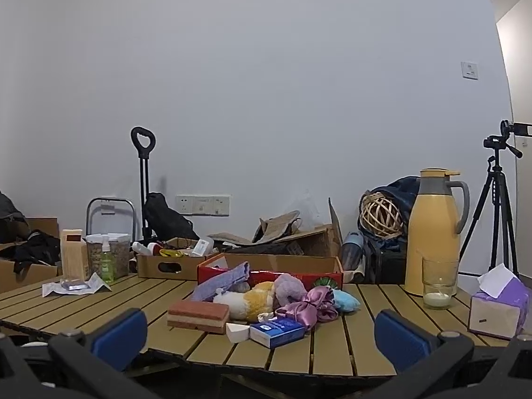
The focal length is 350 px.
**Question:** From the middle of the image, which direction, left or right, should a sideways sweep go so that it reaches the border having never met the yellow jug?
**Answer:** left

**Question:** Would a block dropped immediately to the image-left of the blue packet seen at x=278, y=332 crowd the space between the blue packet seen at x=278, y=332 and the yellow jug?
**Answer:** no

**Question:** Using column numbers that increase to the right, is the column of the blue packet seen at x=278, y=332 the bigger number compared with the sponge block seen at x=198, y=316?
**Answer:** yes

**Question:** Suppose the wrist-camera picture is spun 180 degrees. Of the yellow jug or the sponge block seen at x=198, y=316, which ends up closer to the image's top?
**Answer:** the sponge block

